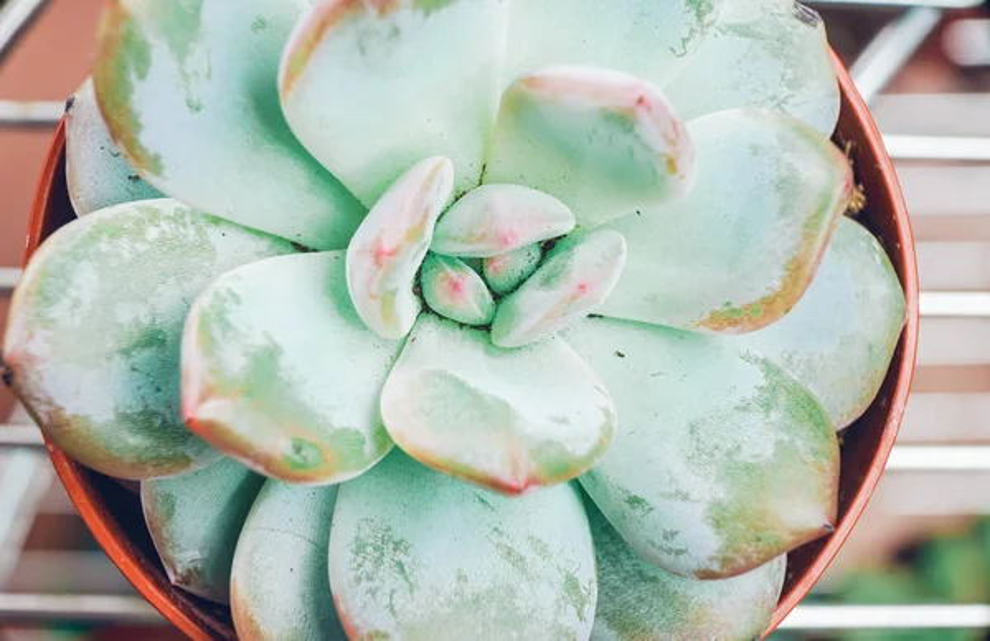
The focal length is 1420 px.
width (the fleshy leaf at (707, 451)) (centimetres) = 2.5
est. length of the small inner leaf at (495, 408) (centimetres) = 2.3
true length of the central rosette (centimetres) = 2.8
